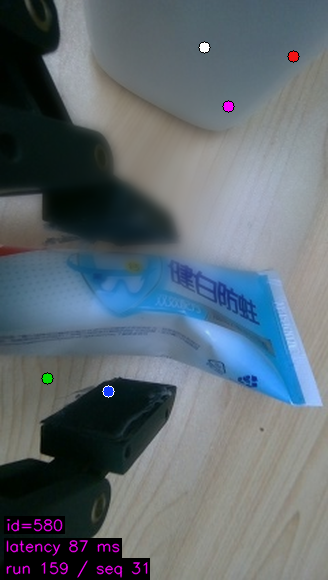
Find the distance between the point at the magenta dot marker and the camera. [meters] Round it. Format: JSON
{"result_m": 0.10}
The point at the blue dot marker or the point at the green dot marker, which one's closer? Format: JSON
{"result": "point at the blue dot marker"}
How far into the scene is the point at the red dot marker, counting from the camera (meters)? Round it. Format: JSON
{"result_m": 0.07}
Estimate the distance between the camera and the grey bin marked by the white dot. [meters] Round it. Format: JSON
{"result_m": 0.08}
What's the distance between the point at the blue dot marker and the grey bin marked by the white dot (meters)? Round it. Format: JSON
{"result_m": 0.10}
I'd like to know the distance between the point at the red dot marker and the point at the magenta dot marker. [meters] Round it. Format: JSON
{"result_m": 0.03}
